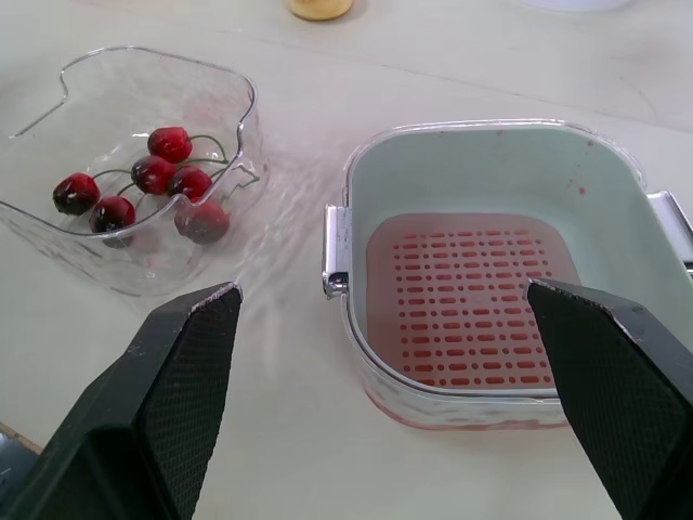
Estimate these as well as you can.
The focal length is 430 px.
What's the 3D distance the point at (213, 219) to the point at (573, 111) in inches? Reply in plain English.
Around 11.7 inches, point to point.
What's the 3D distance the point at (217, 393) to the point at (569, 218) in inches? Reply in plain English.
Around 9.4 inches, point to point.
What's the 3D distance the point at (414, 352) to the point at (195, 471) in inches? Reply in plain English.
Around 6.8 inches, point to point.
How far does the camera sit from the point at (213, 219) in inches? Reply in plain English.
Around 11.3 inches.
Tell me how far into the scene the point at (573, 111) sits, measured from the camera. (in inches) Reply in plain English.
I'd say 13.8 inches.
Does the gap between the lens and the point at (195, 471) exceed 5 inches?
No.
